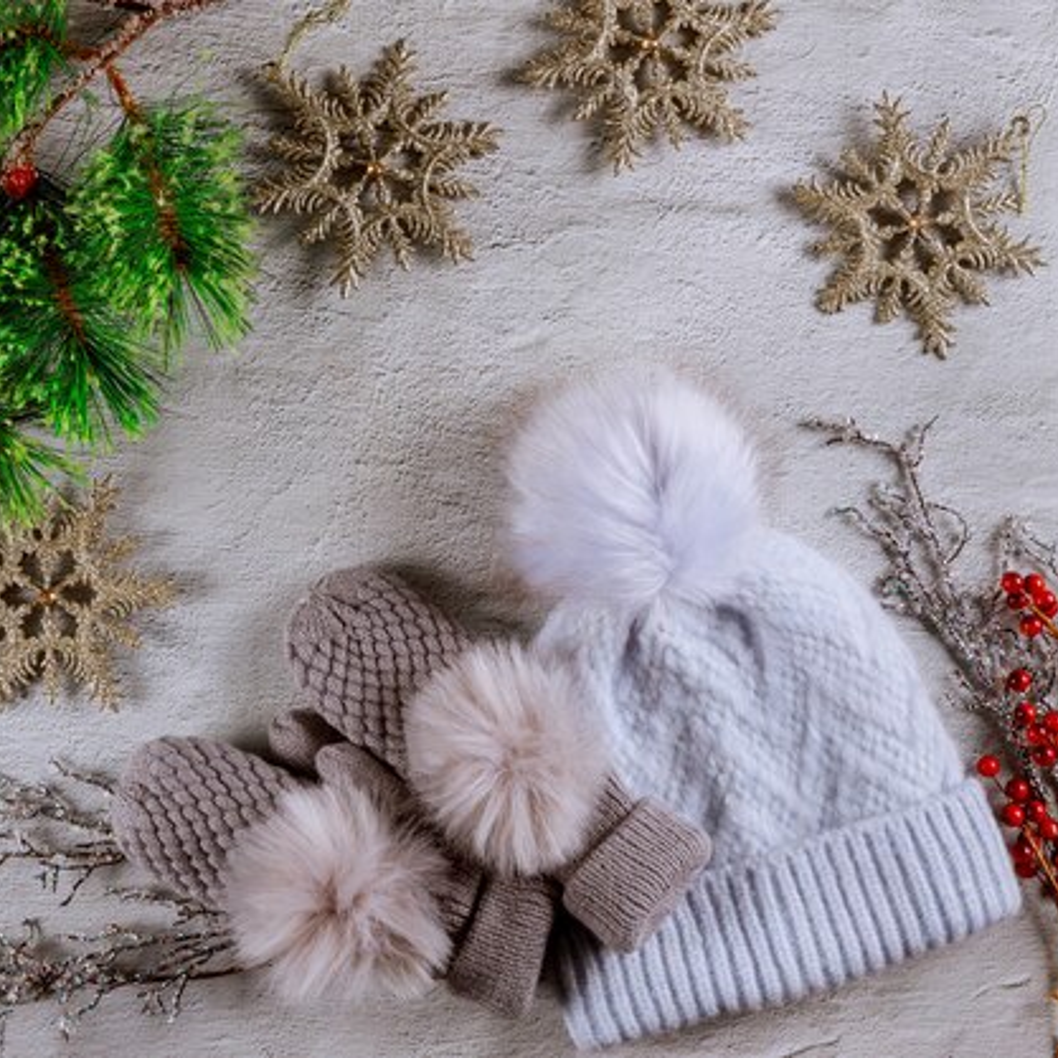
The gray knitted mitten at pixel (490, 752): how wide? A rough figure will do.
8 centimetres
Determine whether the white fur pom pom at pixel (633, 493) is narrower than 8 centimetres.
No
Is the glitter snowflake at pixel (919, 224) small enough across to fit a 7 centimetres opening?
No
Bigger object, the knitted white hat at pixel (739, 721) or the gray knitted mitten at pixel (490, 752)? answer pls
The knitted white hat
